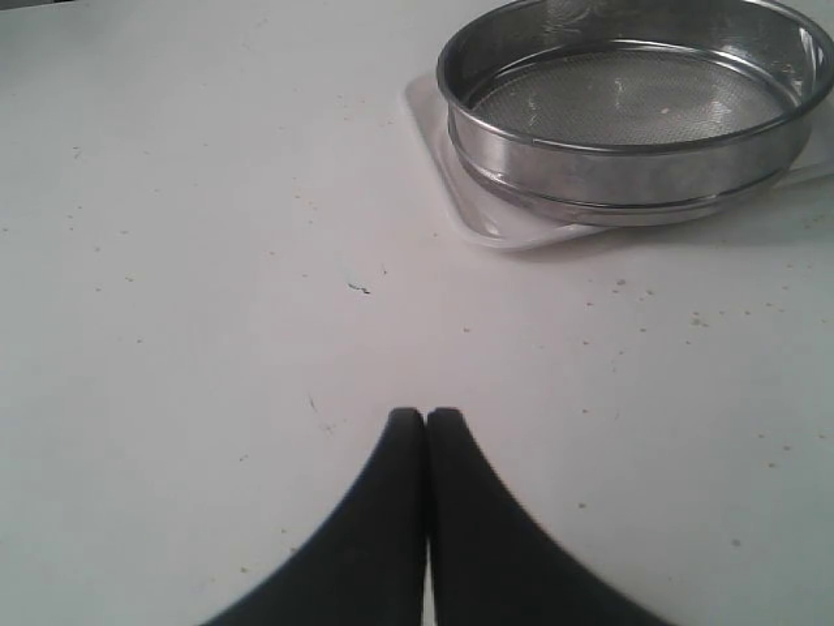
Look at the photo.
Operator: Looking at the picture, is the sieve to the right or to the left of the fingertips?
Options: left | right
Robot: right
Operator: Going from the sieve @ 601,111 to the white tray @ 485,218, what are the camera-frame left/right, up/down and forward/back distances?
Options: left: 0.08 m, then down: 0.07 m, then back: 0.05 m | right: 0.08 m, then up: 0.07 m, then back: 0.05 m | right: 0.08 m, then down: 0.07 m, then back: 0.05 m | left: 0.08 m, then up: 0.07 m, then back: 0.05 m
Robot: left: 0.08 m, then down: 0.07 m, then back: 0.05 m
